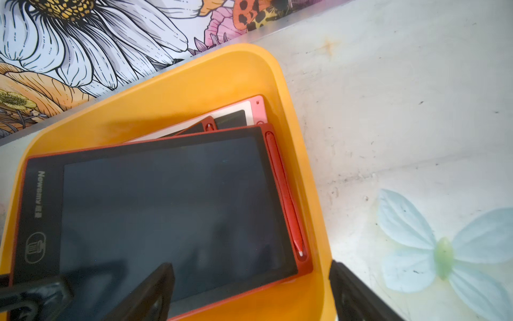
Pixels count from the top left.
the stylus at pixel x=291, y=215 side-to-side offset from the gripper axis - Right: 3.8 cm
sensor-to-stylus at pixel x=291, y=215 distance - 17.7 cm
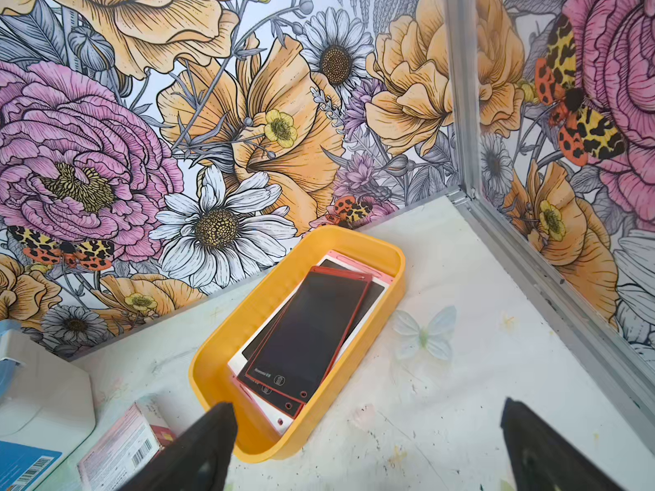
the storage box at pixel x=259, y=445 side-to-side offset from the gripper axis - Left: 14.4 cm
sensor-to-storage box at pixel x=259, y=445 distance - 35.8 cm
